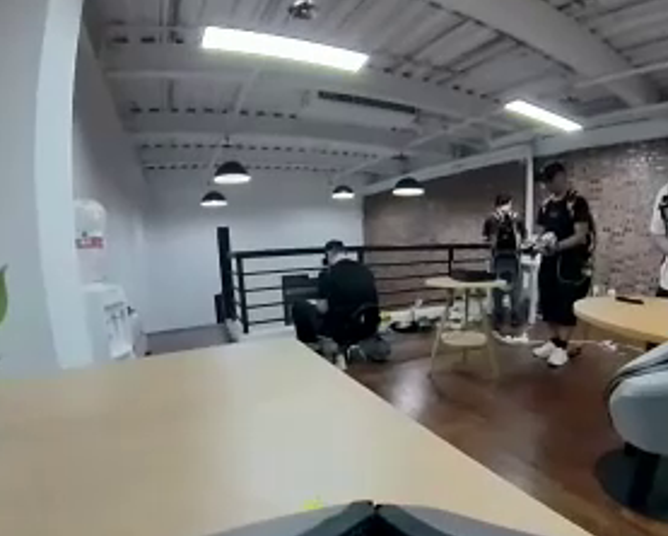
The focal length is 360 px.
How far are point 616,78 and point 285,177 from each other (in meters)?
4.52

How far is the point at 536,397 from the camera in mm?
2052

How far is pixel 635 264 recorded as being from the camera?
3.68m

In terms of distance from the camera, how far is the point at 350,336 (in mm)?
3019

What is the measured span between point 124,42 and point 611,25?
4287 millimetres

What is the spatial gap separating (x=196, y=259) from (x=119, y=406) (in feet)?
17.12

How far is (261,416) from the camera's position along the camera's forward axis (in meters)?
0.49

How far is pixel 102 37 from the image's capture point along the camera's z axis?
8.904ft

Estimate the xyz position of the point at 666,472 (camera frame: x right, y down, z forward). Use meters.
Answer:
(1.492, 0.866, 1.074)

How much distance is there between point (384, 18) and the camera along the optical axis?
113.01 inches

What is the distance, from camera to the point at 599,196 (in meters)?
4.12

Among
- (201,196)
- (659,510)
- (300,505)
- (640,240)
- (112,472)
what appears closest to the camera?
(300,505)

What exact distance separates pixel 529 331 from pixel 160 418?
3.88 meters

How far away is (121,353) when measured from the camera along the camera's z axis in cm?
193.1

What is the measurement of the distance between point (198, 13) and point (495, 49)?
271.6 cm

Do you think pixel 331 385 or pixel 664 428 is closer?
pixel 664 428

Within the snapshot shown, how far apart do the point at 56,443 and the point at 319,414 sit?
38.1 centimetres

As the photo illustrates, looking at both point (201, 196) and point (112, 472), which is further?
point (201, 196)

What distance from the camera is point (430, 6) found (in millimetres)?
2644

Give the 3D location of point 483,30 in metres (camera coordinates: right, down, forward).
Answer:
(1.291, -2.188, 2.884)

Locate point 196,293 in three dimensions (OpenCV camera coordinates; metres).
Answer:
(-2.105, 0.354, 5.403)

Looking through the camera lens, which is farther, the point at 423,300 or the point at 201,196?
the point at 201,196

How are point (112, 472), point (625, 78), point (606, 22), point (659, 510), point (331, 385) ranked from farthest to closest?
1. point (625, 78)
2. point (606, 22)
3. point (659, 510)
4. point (331, 385)
5. point (112, 472)
